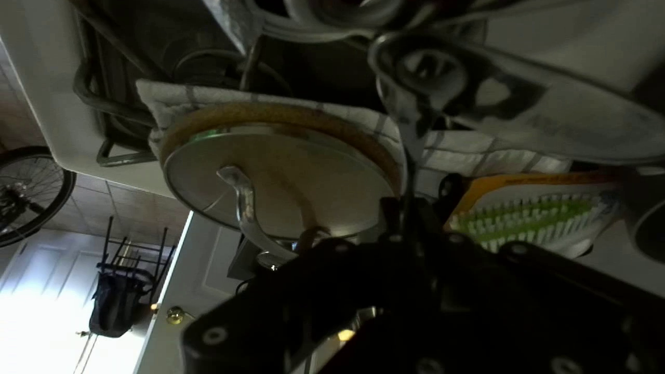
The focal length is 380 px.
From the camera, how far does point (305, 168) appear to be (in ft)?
0.800

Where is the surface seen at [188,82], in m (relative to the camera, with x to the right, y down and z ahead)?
(-0.104, -0.074, 0.269)

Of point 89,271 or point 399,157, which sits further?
point 89,271

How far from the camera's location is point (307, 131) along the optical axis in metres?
0.224

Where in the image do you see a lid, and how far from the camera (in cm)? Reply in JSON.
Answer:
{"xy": [283, 174], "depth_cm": 24.9}

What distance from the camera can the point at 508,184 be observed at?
251mm

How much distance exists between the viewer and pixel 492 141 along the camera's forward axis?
0.232 meters

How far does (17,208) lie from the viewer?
7.046ft

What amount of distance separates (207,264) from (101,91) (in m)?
1.215

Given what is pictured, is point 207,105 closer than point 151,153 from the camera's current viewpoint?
Yes

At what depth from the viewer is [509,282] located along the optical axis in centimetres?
9.8

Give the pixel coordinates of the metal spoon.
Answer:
[413, 142]

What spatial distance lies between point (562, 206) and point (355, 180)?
0.138 meters

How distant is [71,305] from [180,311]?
7.674ft

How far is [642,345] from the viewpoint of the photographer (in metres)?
0.091

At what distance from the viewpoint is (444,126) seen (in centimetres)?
23.5

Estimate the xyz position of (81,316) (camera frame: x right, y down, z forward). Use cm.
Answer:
(-200.0, 101.0, 299.4)

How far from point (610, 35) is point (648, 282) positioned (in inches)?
11.54

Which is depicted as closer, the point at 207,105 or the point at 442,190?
the point at 207,105
